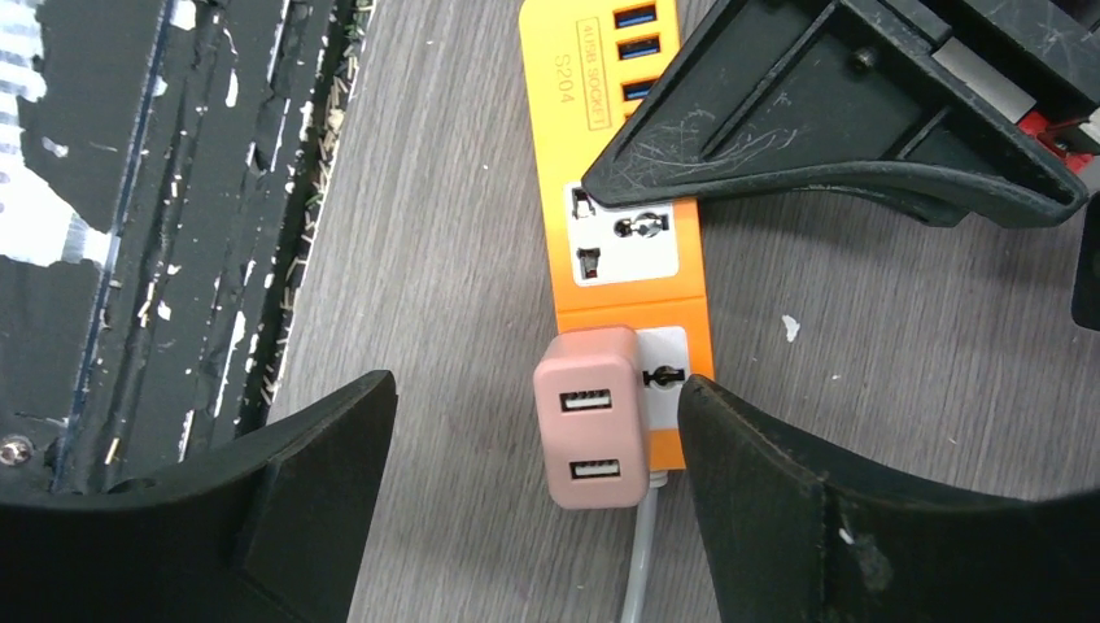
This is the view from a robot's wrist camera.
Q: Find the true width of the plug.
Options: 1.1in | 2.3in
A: 1.1in
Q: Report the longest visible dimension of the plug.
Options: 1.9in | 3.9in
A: 1.9in
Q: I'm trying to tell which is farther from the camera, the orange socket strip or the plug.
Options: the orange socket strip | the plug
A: the orange socket strip
